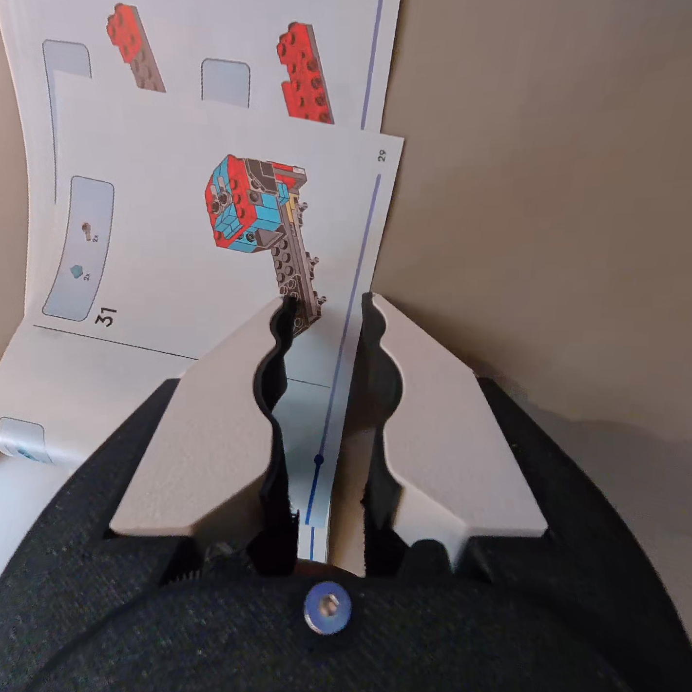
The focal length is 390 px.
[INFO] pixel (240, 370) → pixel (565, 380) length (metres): 0.13
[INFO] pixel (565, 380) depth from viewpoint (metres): 0.16
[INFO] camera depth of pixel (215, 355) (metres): 0.10
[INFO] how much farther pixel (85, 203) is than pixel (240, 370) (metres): 0.05
